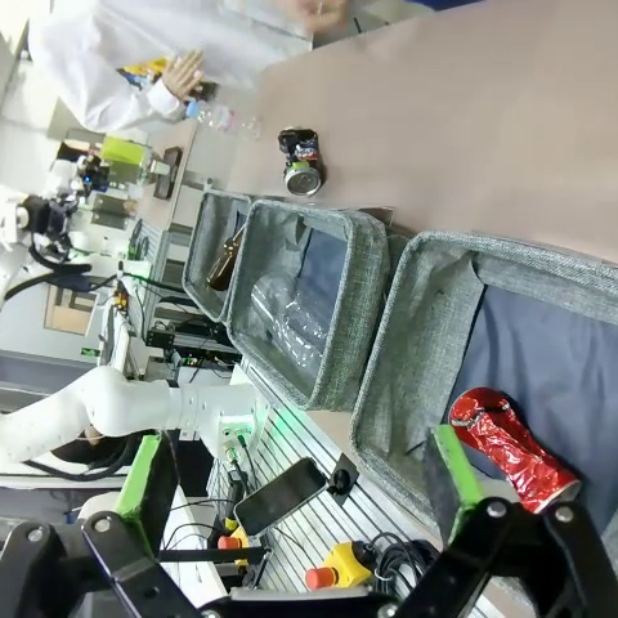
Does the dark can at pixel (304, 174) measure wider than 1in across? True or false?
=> True.
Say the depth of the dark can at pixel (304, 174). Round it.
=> Approx. 28in.
